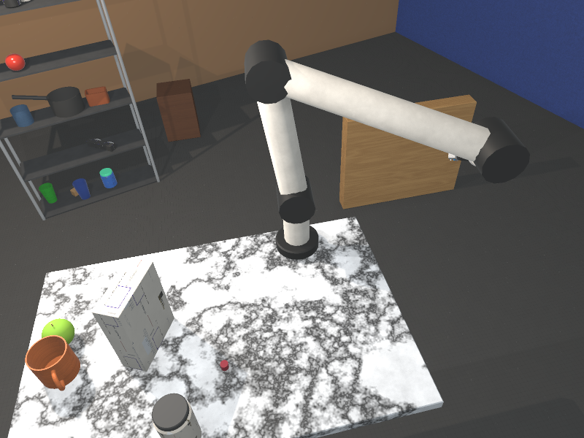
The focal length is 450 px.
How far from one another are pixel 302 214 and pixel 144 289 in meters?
0.451

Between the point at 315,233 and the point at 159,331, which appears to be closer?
the point at 159,331

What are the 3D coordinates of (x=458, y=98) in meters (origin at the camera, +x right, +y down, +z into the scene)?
(0.878, -0.636, 2.376)

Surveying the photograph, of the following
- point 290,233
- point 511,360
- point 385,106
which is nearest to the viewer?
point 385,106

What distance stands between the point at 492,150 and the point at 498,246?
1.665 m

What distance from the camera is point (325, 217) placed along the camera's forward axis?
262.4 centimetres

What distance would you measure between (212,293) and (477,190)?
2.039 metres

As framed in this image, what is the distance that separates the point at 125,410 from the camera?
1.036 m

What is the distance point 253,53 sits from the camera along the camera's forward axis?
97.5 centimetres

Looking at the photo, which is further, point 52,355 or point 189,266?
point 189,266

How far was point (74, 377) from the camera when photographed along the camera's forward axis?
1.095m

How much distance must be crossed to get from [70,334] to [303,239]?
2.181 feet

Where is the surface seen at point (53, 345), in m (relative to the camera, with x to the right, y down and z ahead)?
(-0.586, 0.311, 1.109)

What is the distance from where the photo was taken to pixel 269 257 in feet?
4.459

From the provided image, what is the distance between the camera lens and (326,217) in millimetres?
2624

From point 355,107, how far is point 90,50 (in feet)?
6.442

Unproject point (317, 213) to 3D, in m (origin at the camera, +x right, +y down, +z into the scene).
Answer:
(0.152, -0.032, 2.650)

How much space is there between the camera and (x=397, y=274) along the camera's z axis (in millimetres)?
2294

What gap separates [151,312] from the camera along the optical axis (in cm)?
108.4

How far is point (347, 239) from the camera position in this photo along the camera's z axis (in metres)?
1.401

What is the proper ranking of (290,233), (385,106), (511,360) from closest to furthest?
(385,106), (290,233), (511,360)

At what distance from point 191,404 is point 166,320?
0.229 m
